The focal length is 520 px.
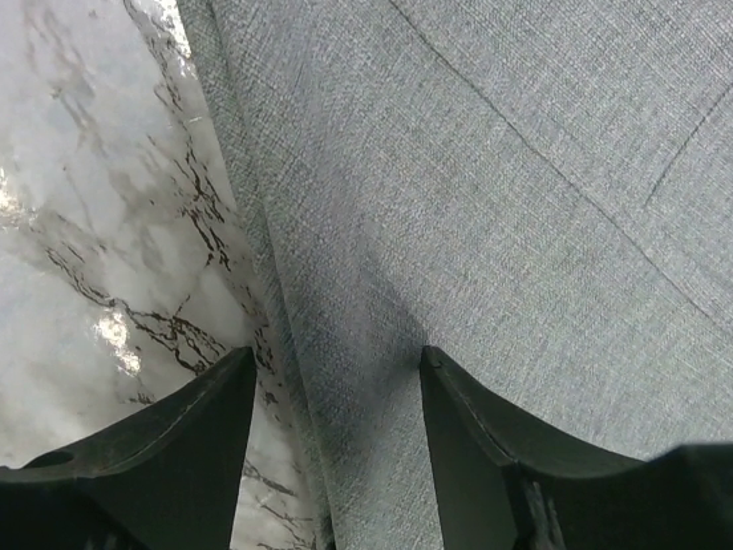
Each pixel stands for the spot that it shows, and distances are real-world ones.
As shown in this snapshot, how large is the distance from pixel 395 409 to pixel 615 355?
0.085 meters

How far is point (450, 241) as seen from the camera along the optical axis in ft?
0.501

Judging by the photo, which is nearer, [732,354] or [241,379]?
[241,379]

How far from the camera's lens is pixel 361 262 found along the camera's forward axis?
146 mm

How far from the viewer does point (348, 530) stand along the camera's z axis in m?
0.161

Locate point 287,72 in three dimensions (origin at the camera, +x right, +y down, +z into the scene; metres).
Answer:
(-0.019, -0.049, 0.127)

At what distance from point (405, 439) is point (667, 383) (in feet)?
0.356

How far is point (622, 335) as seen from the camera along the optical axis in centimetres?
18.3

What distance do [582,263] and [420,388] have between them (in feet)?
0.216

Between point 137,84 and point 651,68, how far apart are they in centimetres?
14.4

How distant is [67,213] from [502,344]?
0.130m

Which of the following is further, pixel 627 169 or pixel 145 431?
pixel 627 169

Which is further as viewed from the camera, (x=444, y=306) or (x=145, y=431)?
(x=444, y=306)

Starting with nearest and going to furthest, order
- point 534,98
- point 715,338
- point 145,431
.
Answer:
1. point 145,431
2. point 534,98
3. point 715,338

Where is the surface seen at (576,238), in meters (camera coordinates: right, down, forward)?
(0.066, -0.011, 0.166)

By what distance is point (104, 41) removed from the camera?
4.78 inches

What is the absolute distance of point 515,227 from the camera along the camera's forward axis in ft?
0.523

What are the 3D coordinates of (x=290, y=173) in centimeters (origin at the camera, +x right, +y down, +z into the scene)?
(-2.0, -2.6, 13.4)

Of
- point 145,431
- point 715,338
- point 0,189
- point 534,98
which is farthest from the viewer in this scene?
point 715,338

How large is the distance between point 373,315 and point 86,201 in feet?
0.266

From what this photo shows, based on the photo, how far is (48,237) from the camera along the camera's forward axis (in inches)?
5.07

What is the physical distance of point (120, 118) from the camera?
126mm

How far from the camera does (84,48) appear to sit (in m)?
0.120
